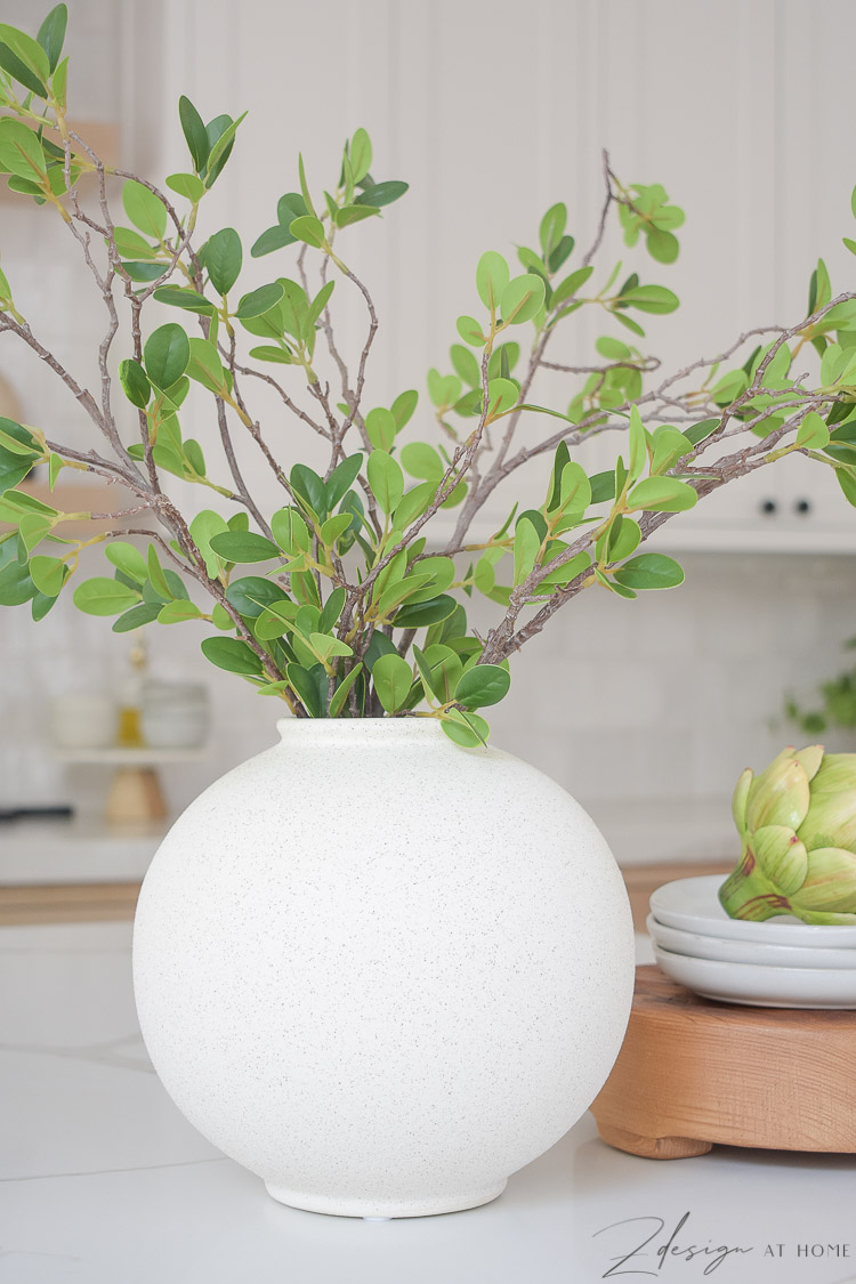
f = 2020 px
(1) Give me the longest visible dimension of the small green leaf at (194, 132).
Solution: 3.8 cm
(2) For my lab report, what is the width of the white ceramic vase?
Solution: 22.9 cm
